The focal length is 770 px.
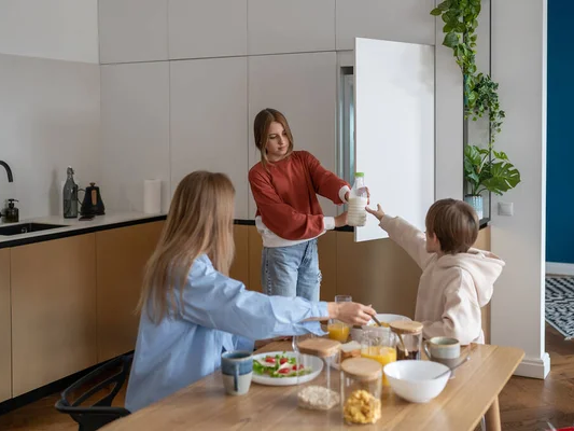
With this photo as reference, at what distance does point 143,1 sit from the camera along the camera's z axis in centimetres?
479

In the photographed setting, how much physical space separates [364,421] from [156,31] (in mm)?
3618

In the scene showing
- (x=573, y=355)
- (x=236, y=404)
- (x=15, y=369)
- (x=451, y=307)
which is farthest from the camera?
(x=573, y=355)

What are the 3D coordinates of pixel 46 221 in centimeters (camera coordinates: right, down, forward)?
(-139, 3, 443)

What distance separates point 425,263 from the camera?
2.72 metres

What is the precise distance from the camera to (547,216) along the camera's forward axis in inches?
287

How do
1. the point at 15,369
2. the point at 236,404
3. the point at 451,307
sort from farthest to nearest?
the point at 15,369 → the point at 451,307 → the point at 236,404

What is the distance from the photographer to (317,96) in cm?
425

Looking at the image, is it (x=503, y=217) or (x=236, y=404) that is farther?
(x=503, y=217)

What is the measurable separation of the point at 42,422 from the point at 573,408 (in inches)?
100

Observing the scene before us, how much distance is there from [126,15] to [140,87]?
464 mm

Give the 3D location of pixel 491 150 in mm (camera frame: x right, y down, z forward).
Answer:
(1105, -352, 4149)

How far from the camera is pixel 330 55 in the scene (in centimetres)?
421

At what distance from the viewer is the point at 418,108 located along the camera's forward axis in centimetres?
398

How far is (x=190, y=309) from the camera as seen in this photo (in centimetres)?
204

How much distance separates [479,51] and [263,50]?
3.96 ft

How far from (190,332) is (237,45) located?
273 centimetres

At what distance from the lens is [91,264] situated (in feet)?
13.4

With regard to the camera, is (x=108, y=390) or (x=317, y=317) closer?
(x=317, y=317)

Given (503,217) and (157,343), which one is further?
(503,217)

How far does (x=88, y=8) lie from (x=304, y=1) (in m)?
1.50

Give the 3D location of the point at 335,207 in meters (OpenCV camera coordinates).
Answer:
(0.27, -0.04, 4.26)

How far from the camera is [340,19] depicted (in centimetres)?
419
